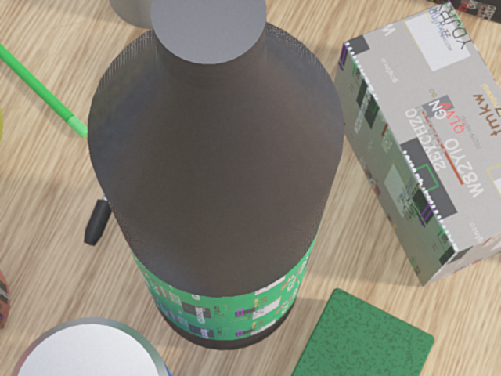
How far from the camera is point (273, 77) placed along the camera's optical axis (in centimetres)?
25.8

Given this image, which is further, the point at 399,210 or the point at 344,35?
the point at 344,35

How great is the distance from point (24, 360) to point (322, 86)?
0.650 feet

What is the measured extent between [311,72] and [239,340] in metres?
0.228

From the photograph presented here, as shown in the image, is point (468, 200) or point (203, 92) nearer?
point (203, 92)

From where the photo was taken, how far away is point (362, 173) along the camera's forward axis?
54.7cm

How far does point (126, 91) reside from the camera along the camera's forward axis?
10.75 inches

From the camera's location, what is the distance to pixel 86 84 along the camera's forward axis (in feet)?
1.846

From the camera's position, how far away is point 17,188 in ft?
1.774

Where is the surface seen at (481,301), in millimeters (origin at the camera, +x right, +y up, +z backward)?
(135, -67, -523)

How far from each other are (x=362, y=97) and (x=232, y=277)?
0.191m

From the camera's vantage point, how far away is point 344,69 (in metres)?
0.501

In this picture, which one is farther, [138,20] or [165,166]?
[138,20]

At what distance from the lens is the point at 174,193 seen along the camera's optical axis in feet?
0.904

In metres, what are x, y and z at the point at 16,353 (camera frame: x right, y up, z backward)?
(-0.134, -0.095, -0.510)

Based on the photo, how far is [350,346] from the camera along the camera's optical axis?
477mm

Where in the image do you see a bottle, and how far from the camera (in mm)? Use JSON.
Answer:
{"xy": [218, 164], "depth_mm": 265}

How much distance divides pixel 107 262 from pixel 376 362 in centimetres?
16.8
